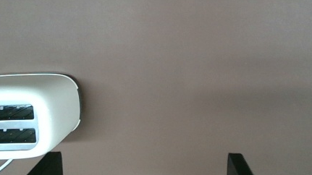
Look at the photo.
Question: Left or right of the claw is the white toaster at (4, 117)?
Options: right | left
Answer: left

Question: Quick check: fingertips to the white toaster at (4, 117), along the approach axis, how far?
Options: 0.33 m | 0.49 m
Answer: 0.33 m

